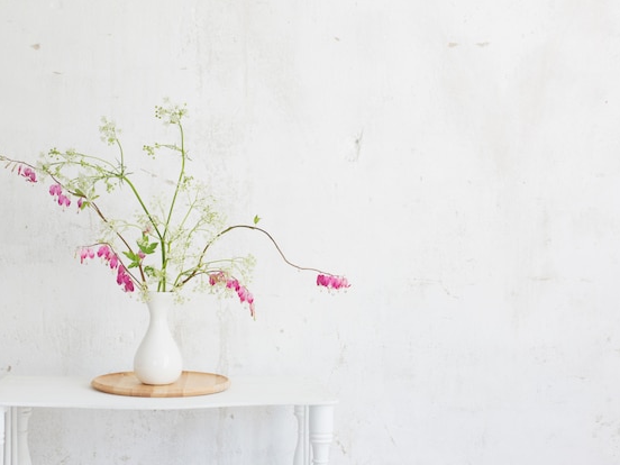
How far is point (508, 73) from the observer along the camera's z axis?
271cm

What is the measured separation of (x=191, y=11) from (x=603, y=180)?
127 cm

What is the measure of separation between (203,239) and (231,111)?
36 cm

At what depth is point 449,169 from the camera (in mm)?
2692

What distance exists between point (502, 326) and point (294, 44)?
993 millimetres

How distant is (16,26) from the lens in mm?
2532

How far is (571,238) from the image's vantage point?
2.73 meters

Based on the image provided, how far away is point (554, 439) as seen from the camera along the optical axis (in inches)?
107

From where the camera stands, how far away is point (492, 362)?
269 cm

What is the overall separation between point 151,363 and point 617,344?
1.36 metres

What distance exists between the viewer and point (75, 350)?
99.7 inches

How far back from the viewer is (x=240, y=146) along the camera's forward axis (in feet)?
8.56

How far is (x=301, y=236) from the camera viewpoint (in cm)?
263

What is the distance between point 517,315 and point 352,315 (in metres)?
0.48

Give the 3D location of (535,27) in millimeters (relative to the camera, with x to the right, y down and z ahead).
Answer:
(652, -594, 2736)

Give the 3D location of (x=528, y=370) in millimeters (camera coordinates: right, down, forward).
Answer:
(625, 394, 2705)

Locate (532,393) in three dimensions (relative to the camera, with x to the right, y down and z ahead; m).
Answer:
(0.64, 0.46, 2.70)

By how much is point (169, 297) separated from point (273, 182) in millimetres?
503
